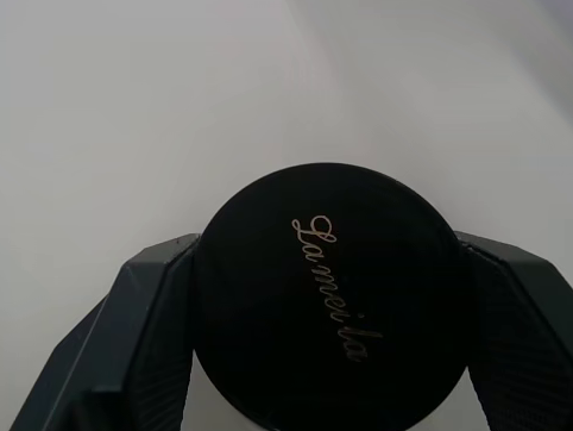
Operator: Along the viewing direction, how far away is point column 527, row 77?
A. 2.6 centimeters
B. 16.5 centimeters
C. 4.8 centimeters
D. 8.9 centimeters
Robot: B.
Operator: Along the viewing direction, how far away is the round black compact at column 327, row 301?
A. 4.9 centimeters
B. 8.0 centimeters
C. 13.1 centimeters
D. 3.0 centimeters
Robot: B.
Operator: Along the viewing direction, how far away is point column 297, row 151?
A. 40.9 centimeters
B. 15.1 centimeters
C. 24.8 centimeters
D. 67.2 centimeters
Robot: B.
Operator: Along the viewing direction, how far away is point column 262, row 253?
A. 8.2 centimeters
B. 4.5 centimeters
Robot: A.
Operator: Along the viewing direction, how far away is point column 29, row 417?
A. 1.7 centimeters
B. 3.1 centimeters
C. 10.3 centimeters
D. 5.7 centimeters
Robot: D.
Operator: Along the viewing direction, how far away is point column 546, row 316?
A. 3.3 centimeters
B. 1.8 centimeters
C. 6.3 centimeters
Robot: C.
